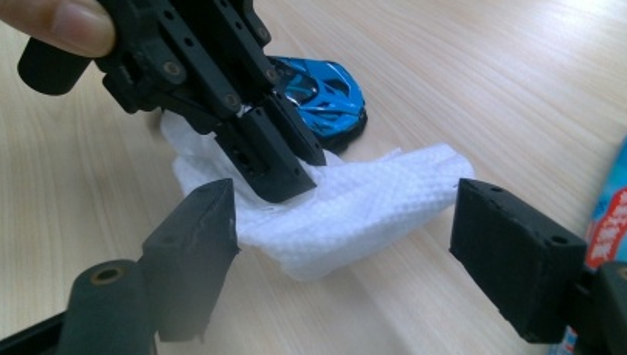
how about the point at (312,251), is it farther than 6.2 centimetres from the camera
yes

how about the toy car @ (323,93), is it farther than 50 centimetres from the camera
no

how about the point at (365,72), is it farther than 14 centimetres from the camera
yes

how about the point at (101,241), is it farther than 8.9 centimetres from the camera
yes

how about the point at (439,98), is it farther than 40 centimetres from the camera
no

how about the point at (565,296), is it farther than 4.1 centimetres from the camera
yes

